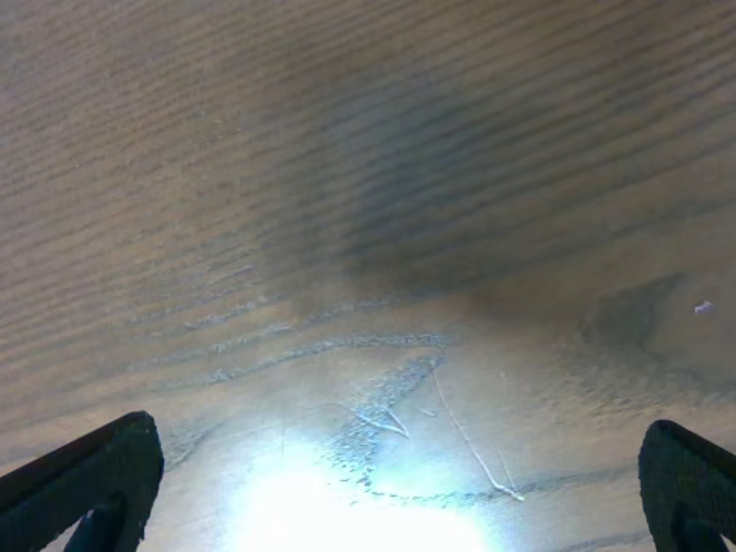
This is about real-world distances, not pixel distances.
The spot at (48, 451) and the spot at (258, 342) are nine centimetres apart.
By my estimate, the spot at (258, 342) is seventeen centimetres from the camera.
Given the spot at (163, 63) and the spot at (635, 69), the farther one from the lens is the spot at (163, 63).
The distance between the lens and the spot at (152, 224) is eighteen centimetres.
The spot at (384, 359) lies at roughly sixteen centimetres from the camera.
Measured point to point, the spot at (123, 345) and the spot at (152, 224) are four centimetres apart.
